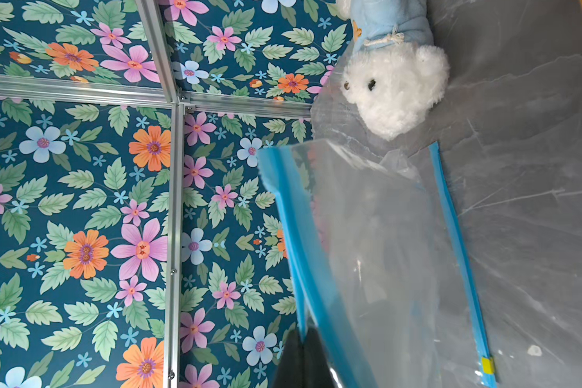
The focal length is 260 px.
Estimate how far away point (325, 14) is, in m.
0.53
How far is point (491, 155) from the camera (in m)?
0.28
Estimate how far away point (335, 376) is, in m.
0.06
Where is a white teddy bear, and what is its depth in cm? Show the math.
Location: (397, 67)
Opposite edges: (353, 53), (439, 48)
Size in pixels = √((439 − 353)² + (53 − 48)²) = 86 px
Real size ≈ 10.1 cm
Distance = focal length × real size / size in pixels = 260 × 10.1 / 86 = 30.5 cm
